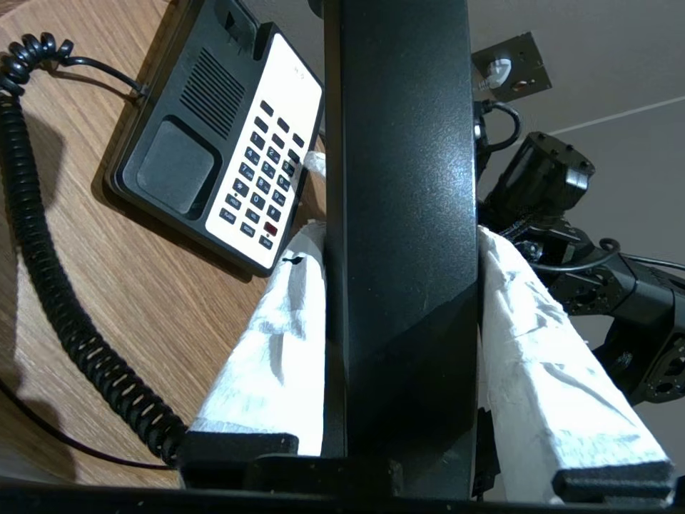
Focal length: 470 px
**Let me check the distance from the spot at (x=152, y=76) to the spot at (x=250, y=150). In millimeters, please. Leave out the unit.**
87

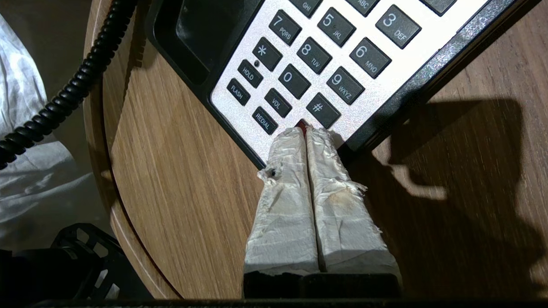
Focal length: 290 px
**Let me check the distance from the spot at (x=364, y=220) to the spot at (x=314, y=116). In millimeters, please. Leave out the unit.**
66

